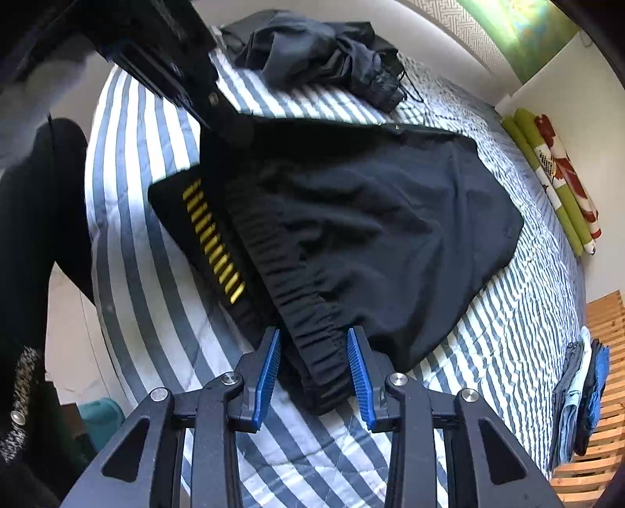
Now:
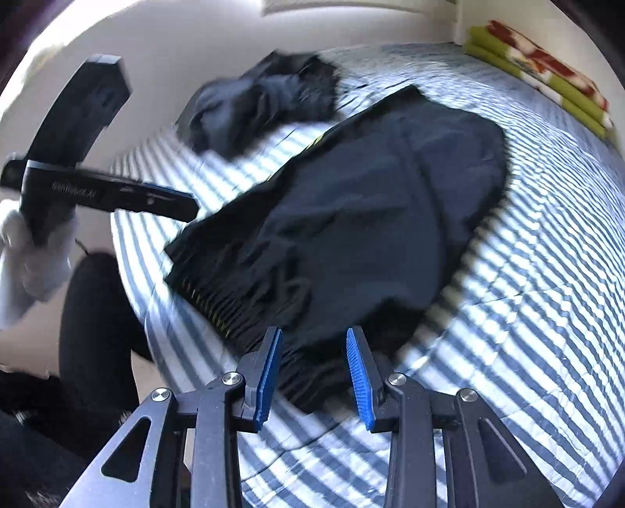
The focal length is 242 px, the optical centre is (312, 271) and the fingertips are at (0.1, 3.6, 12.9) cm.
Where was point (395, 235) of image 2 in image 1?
[433, 257]
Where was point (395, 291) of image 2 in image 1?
[413, 315]
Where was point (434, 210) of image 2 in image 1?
[471, 254]
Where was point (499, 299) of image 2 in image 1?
[478, 354]
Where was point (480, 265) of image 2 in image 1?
[473, 320]
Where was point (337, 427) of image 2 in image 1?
[330, 445]
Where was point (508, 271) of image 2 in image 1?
[489, 333]
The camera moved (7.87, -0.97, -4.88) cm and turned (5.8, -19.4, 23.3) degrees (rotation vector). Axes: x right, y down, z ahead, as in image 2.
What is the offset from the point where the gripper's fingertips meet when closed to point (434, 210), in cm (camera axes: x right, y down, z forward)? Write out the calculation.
Match in image 1: (471, 254)
Lens distortion: too large to triangulate
Depth by eye ≈ 19.3 cm
Right of the camera ≈ 11.0 cm
Down from the camera ≈ -5.5 cm
From the fingertips = (right, down, depth) - fingertips = (11.0, -5.5, 19.3) - (0.1, 3.6, 12.9) = (10.9, -9.1, 6.4) cm
Would closing now pinch that exact spot? no
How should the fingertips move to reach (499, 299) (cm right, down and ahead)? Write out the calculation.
Match in image 1: (478, 354)
Lens distortion: too large to triangulate
Depth by eye ≈ 16.4 cm
Right of the camera ≈ 16.4 cm
Down from the camera ≈ 2.5 cm
From the fingertips = (right, down, depth) - fingertips = (16.4, 2.5, 16.4) - (0.1, 3.6, 12.9) = (16.3, -1.1, 3.5) cm
Would closing now pinch that exact spot? no
